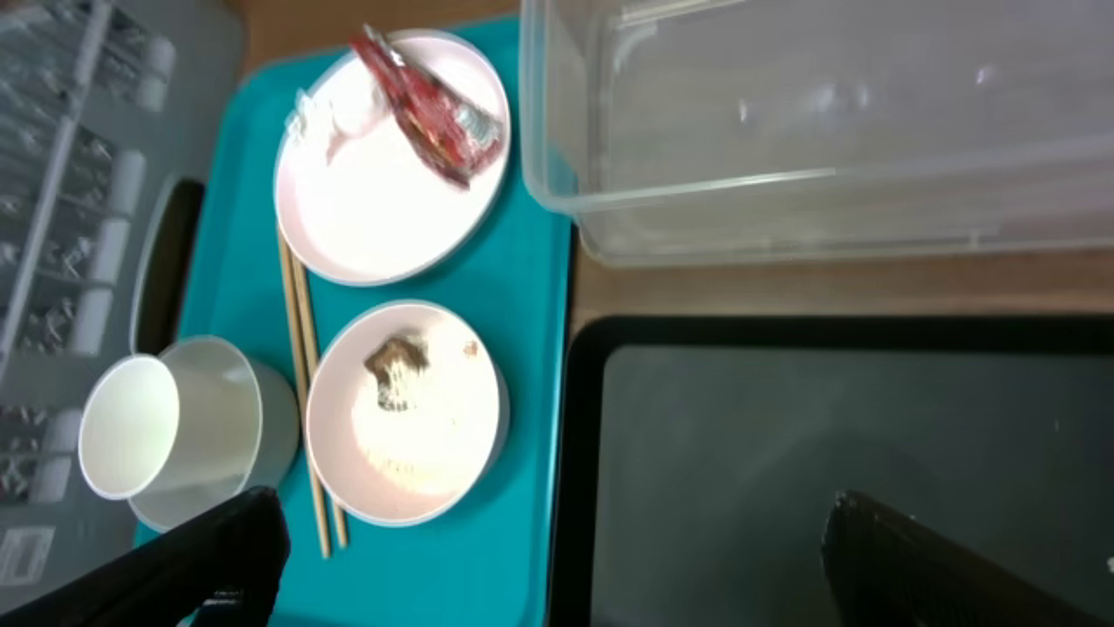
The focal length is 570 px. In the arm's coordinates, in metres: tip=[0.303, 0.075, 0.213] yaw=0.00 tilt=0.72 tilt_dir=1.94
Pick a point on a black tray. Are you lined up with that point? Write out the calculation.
Black tray: at (836, 471)
Where the gripper would land if lowered vertically: (677, 469)
Error right in the image ≈ 0.076 m
Error up in the image ≈ 0.000 m
Image right, in the arm's axes = (cos(yaw), sin(yaw)) = (cos(0.00), sin(0.00)) = (1.000, 0.000)
Image up, in the arm's axes = (-sin(yaw), cos(yaw)) = (0.000, 1.000)
Move = error right * image right + error up * image up = 0.076 * (1.000, 0.000) + 0.000 * (0.000, 1.000) = (0.076, 0.000) m
Goal = tip + move = (0.303, 0.075) + (0.076, 0.000) = (0.379, 0.075) m
Length of the move = sqrt(0.076^2 + 0.000^2) = 0.076 m
Lined up (within 0.02 m)? 0.076 >= 0.02, so no
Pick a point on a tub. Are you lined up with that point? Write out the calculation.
Tub: at (818, 105)
Where the gripper would land if lowered vertically: (677, 469)
Error right in the image ≈ 0.087 m
Error up in the image ≈ 0.198 m
Image right, in the arm's axes = (cos(yaw), sin(yaw)) = (cos(0.00), sin(0.00)) = (1.000, 0.000)
Image up, in the arm's axes = (-sin(yaw), cos(yaw)) = (0.000, 1.000)
Move = error right * image right + error up * image up = 0.087 * (1.000, 0.000) + 0.198 * (0.000, 1.000) = (0.087, 0.198) m
Goal = tip + move = (0.303, 0.075) + (0.087, 0.198) = (0.390, 0.273) m
Length of the move = sqrt(0.087^2 + 0.198^2) = 0.216 m
Lined up (within 0.02 m)? 0.216 >= 0.02, so no
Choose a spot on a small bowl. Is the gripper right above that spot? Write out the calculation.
Small bowl: at (427, 434)
Where the gripper would land if lowered vertically: (677, 469)
Error right in the image ≈ -0.145 m
Error up in the image ≈ 0.017 m
Image right, in the arm's axes = (cos(yaw), sin(yaw)) = (cos(0.00), sin(0.00)) = (1.000, 0.000)
Image up, in the arm's axes = (-sin(yaw), cos(yaw)) = (0.000, 1.000)
Move = error right * image right + error up * image up = -0.145 * (1.000, 0.000) + 0.017 * (0.000, 1.000) = (-0.145, 0.017) m
Goal = tip + move = (0.303, 0.075) + (-0.145, 0.017) = (0.158, 0.092) m
Length of the move = sqrt((-0.145)^2 + 0.017^2) = 0.146 m
Lined up (within 0.02 m)? 0.146 >= 0.02, so no
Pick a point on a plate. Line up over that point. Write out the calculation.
Plate: at (385, 192)
Where the gripper would land if lowered vertically: (677, 469)
Error right in the image ≈ -0.194 m
Error up in the image ≈ 0.184 m
Image right, in the arm's axes = (cos(yaw), sin(yaw)) = (cos(0.00), sin(0.00)) = (1.000, 0.000)
Image up, in the arm's axes = (-sin(yaw), cos(yaw)) = (0.000, 1.000)
Move = error right * image right + error up * image up = -0.194 * (1.000, 0.000) + 0.184 * (0.000, 1.000) = (-0.194, 0.184) m
Goal = tip + move = (0.303, 0.075) + (-0.194, 0.184) = (0.109, 0.259) m
Length of the move = sqrt((-0.194)^2 + 0.184^2) = 0.267 m
Lined up to begin with (within 0.02 m)? 0.267 >= 0.02, so no
